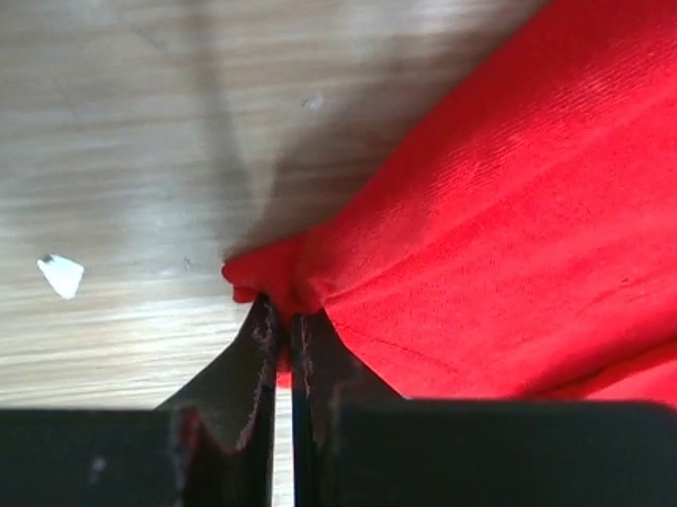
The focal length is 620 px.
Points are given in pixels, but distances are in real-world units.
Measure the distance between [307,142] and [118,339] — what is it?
3.25 inches

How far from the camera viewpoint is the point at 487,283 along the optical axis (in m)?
0.151

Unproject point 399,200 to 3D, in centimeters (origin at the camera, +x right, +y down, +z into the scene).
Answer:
(1.2, -1.0, 12.0)

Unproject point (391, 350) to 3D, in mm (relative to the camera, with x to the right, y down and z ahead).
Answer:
(14, 26, 171)

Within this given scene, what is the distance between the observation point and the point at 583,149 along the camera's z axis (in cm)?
11.9

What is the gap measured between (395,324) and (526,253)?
38 mm

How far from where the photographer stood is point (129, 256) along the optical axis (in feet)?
0.434

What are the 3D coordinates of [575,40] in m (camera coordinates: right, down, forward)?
(0.037, -0.033, 0.097)

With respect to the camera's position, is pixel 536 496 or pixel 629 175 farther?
pixel 629 175

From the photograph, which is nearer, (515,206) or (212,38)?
(212,38)

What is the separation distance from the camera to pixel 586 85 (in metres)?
0.101

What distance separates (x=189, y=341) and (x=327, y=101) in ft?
0.286

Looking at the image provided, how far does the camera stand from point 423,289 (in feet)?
0.489

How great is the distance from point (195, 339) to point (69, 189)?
6.4cm

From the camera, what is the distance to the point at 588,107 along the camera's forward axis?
10.4 centimetres

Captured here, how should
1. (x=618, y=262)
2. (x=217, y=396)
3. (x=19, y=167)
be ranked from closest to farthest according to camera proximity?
1. (x=217, y=396)
2. (x=19, y=167)
3. (x=618, y=262)

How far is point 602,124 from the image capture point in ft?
0.360

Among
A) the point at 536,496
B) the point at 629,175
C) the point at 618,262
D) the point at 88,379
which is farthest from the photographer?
the point at 88,379

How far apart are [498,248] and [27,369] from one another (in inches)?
5.07

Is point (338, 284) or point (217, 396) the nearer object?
point (217, 396)

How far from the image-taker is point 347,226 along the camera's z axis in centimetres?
12.6

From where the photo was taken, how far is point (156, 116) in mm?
102

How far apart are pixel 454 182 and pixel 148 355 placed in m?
0.100
